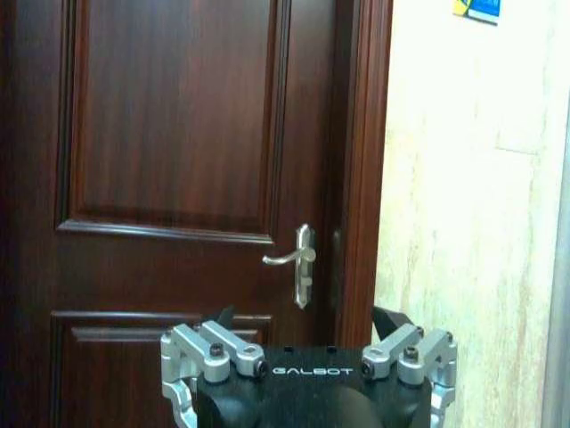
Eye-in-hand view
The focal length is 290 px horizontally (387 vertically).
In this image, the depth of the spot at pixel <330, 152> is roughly 659 millimeters.
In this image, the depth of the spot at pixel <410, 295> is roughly 624 millimeters.
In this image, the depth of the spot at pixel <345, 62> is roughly 628 millimeters.
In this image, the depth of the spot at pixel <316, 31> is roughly 667 millimeters.
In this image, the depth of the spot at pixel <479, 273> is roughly 659 millimeters.
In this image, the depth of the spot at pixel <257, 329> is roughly 659 millimeters.
